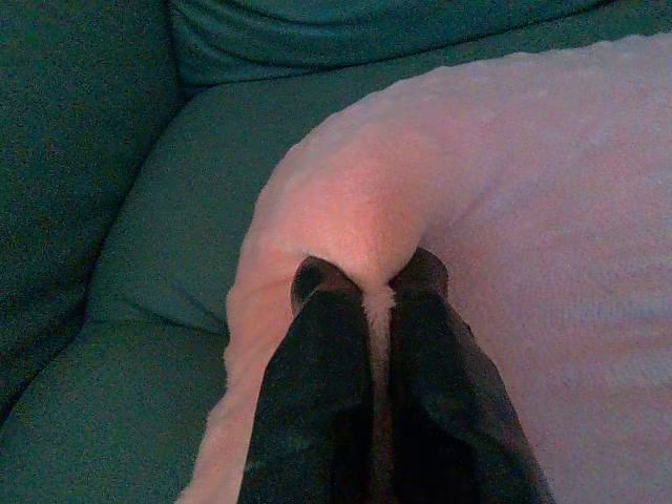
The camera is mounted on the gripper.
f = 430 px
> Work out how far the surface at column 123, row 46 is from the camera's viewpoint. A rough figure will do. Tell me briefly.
The depth is 32 cm.
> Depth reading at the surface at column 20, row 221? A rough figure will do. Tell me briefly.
22 cm.
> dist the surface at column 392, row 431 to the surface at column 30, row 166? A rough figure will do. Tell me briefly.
Just about 25 cm.
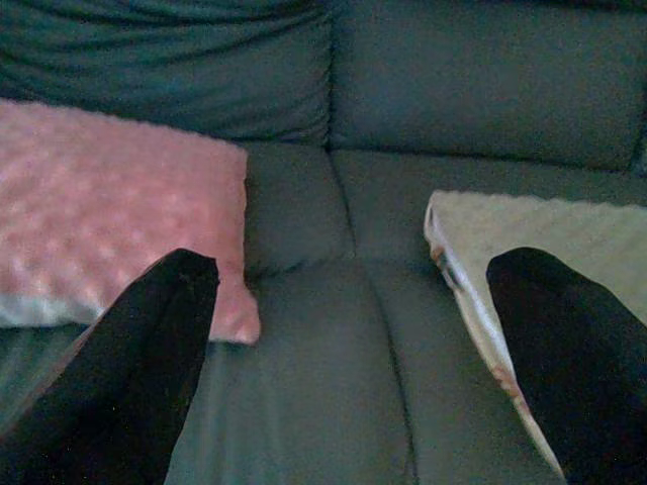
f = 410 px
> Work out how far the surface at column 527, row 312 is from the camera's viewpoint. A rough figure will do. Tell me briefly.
The depth is 8 cm.
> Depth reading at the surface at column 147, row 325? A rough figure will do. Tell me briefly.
6 cm.
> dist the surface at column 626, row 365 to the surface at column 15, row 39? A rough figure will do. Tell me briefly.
Just about 68 cm.
